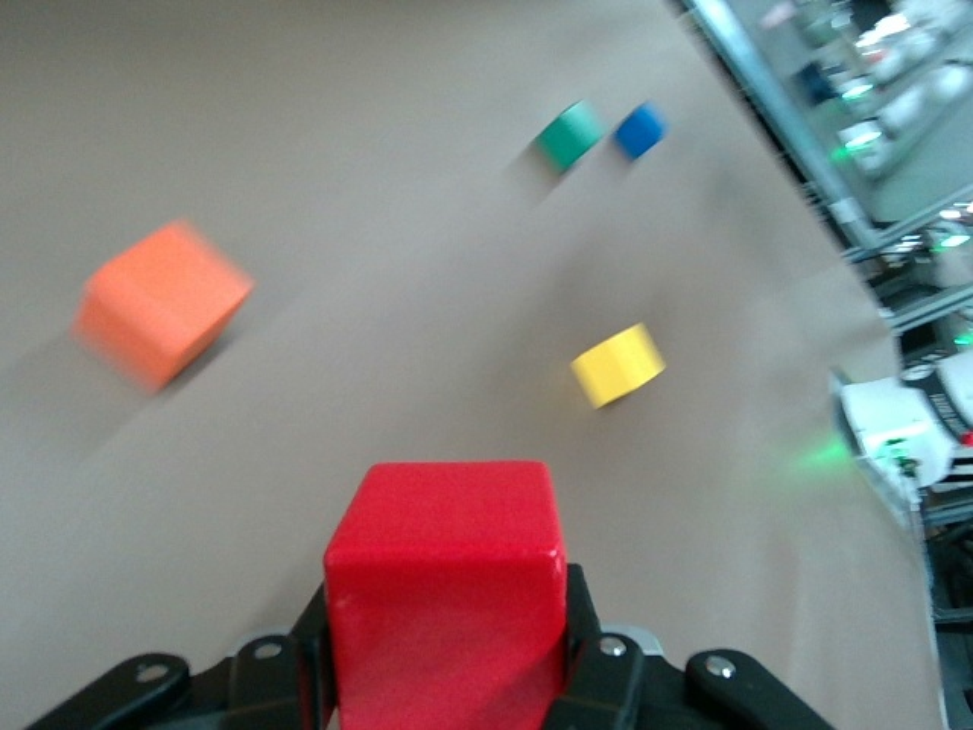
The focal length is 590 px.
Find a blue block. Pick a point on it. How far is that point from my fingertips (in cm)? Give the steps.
Where the fingertips would meet: pixel (454, 594), depth ≈ 16.4 cm
Blue block: pixel (643, 128), depth ≈ 80.0 cm
Ahead = object depth − fingertip depth = 80.0 − 16.4 = 63.6 cm
Right of the fingertips ≈ 21.9 cm
Down from the fingertips ≈ -39.4 cm
Straight-line distance = √(ahead² + right² + down²) = √(63.6² + 21.9² + (-39.4)²) = 78.0 cm
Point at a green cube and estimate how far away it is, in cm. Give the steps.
Pixel: (575, 130)
Edge pixels: (547, 157), (593, 114)
Apparent size = √((593 − 547)² + (157 − 114)²) = 63 px
Real size ≈ 7.0 cm
Distance = focal length × real size / apparent size = 590 × 7.0 / 63 = 65.6 cm
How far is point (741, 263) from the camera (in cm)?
96.0
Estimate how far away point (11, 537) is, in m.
0.234
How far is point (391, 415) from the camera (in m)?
0.379
